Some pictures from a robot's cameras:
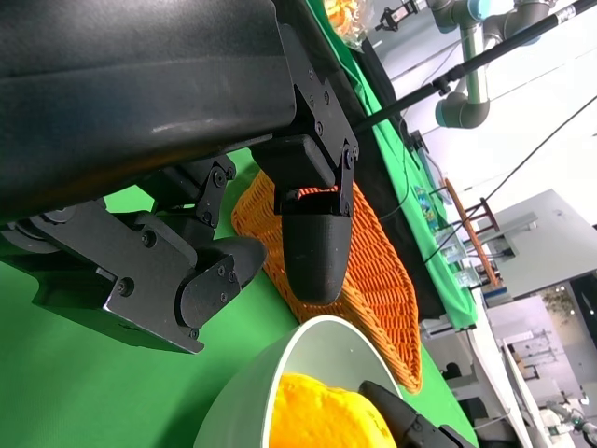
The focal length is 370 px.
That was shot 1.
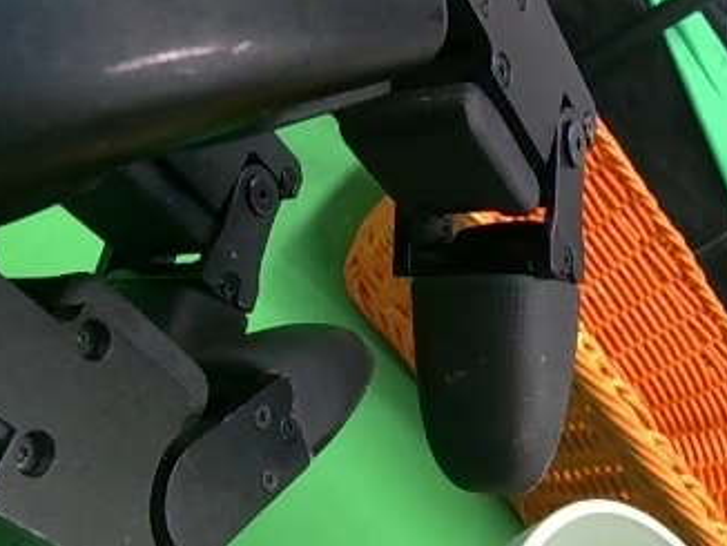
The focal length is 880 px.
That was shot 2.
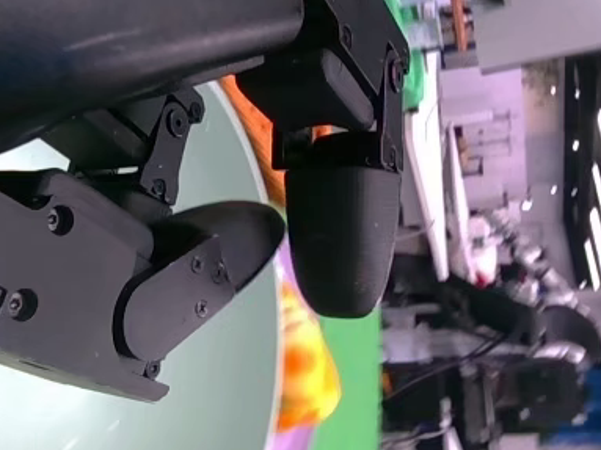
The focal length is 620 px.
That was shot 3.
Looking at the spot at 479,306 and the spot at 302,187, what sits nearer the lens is the spot at 302,187.
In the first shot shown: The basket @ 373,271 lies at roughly five hundred eighteen millimetres from the camera.
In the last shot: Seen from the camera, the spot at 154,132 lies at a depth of one hundred thirty-one millimetres.
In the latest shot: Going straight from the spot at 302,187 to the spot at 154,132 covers thirty-four millimetres.
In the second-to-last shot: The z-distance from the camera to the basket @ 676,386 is four hundred eighty-nine millimetres.
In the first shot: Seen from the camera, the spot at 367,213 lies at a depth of four hundred eighty-three millimetres.
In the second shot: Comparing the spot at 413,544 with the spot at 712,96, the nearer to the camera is the spot at 413,544.
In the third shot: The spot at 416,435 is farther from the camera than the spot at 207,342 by three thousand two hundred seventy-one millimetres.
